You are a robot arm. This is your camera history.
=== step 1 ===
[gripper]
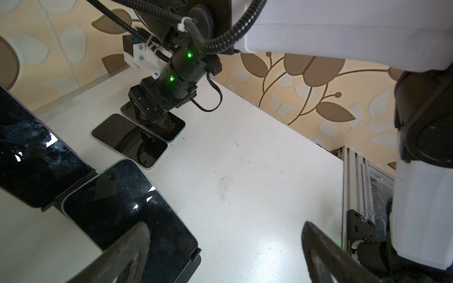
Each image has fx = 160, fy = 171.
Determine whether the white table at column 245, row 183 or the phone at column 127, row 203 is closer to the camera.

the phone

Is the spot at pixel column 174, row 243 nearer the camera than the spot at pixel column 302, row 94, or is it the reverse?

the spot at pixel column 174, row 243

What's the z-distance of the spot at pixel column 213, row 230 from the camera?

31 centimeters

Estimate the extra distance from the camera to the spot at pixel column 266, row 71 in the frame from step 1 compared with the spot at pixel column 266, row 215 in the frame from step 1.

17 centimeters

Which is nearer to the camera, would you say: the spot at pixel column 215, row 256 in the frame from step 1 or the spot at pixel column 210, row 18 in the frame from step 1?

the spot at pixel column 210, row 18 in the frame from step 1

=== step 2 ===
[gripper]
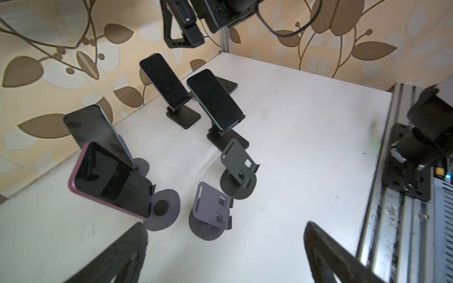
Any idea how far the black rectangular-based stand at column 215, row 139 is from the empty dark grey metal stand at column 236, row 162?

16 centimeters

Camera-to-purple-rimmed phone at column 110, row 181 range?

23 centimeters

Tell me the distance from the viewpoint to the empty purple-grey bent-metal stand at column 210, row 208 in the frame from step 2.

28 centimeters

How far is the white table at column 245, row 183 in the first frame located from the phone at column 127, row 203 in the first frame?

26 centimeters

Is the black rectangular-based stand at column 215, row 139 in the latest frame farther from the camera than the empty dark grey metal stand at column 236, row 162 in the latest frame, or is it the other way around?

the black rectangular-based stand

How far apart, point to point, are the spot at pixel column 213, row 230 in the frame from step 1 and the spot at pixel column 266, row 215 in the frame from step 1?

12 centimeters

